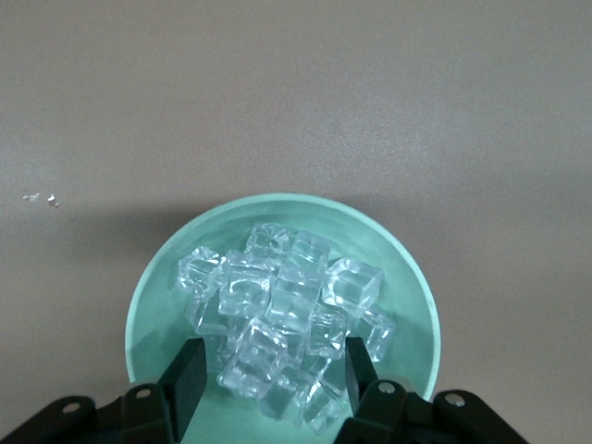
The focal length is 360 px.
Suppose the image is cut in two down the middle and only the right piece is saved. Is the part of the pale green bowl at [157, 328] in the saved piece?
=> no
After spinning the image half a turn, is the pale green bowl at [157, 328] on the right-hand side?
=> yes
